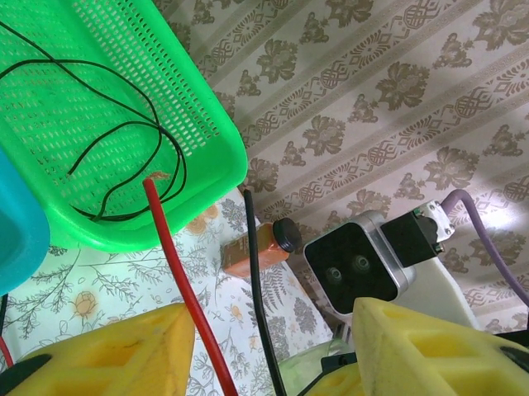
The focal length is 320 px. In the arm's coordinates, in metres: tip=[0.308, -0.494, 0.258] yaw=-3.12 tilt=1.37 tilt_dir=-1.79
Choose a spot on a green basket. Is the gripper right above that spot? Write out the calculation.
Green basket: at (52, 117)
Going straight down, the gripper lands: below the picture
Offset right in the picture ≈ -0.091 m
Offset up in the picture ≈ 0.252 m
Picture right, in the arm's axes = (cos(yaw), sin(yaw)) = (cos(-3.12), sin(-3.12)) = (-1.000, -0.022)
Picture up, in the arm's axes = (-sin(yaw), cos(yaw)) = (0.022, -1.000)
Move = offset right · picture right + offset up · picture up = -0.091 · (-1.000, -0.022) + 0.252 · (0.022, -1.000) = (0.097, -0.250) m
Goal = tip + move = (0.308, -0.494) + (0.097, -0.250) = (0.405, -0.744) m
Distance to move = √(0.097² + (-0.250)²) = 0.268 m
Lined up (within 0.02 m)? 0.268 ≥ 0.02, so no
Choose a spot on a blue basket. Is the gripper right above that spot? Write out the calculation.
Blue basket: at (25, 228)
Going straight down, the gripper lands: below the picture
Offset right in the picture ≈ -0.057 m
Offset up in the picture ≈ 0.069 m
Picture right, in the arm's axes = (cos(yaw), sin(yaw)) = (cos(-3.12), sin(-3.12)) = (-1.000, -0.022)
Picture up, in the arm's axes = (-sin(yaw), cos(yaw)) = (0.022, -1.000)
Move = offset right · picture right + offset up · picture up = -0.057 · (-1.000, -0.022) + 0.069 · (0.022, -1.000) = (0.059, -0.068) m
Goal = tip + move = (0.308, -0.494) + (0.059, -0.068) = (0.367, -0.562) m
Distance to move = √(0.059² + (-0.068)²) = 0.090 m
Lined up (within 0.02 m)? 0.090 ≥ 0.02, so no
